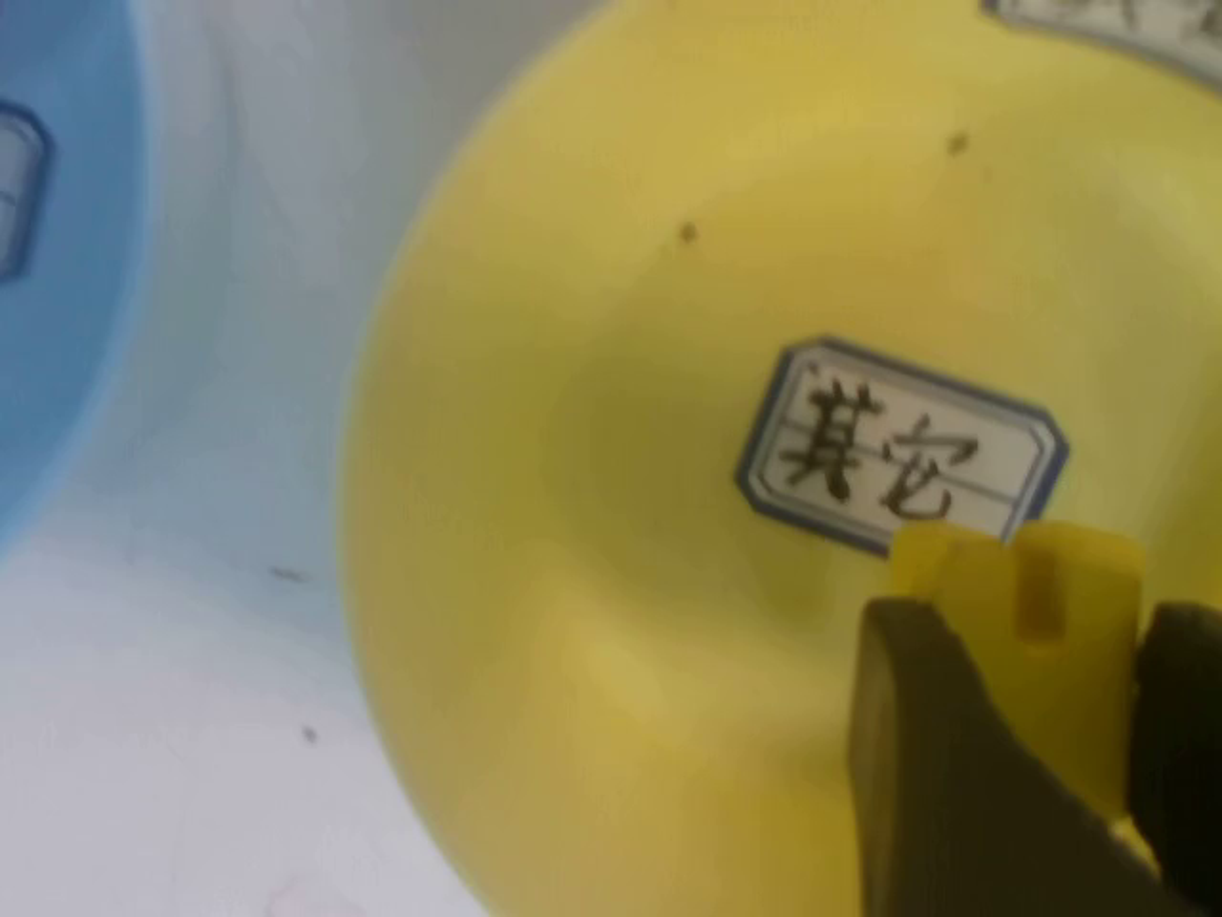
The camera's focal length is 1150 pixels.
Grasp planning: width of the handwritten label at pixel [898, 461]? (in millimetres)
24mm
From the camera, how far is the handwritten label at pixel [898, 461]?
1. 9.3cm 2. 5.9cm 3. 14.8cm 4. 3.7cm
3
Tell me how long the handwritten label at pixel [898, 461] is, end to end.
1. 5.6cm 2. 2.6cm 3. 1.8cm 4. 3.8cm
4
